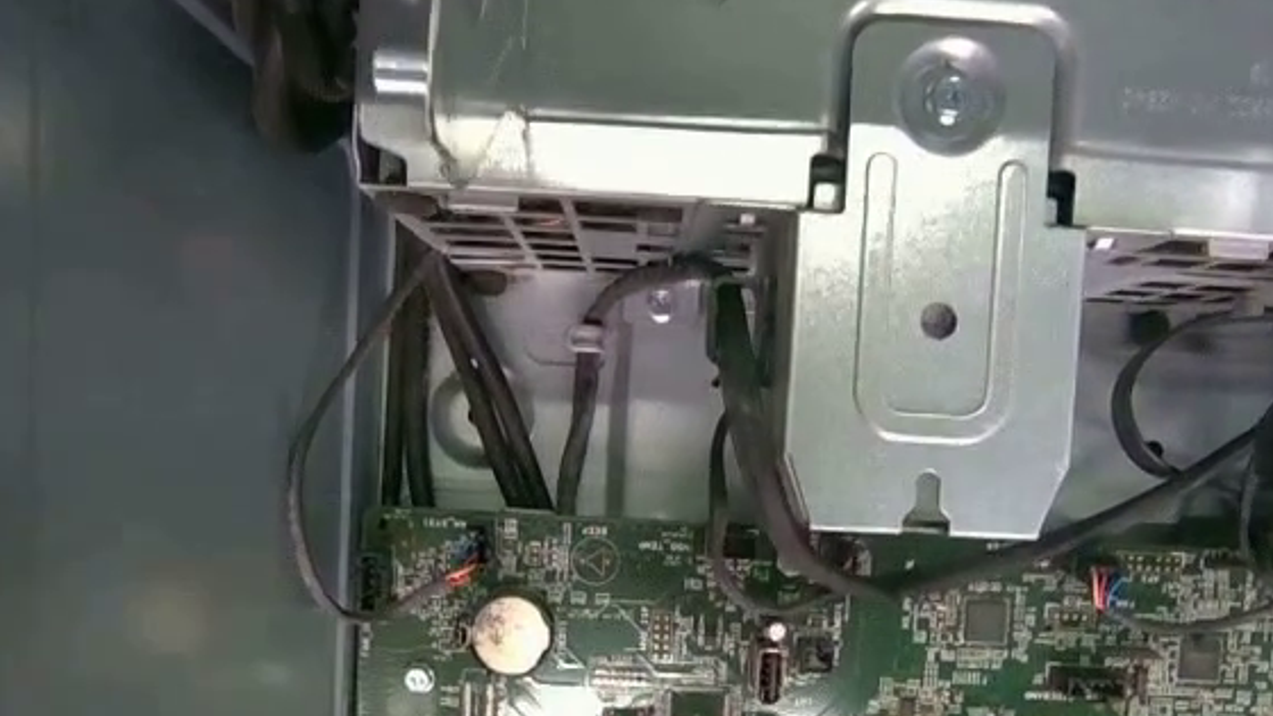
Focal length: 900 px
The physical width of the grey drive bracket at (933, 296) comes out to 48 millimeters.
The length of the grey drive bracket at (933, 296) is about 86 millimeters.
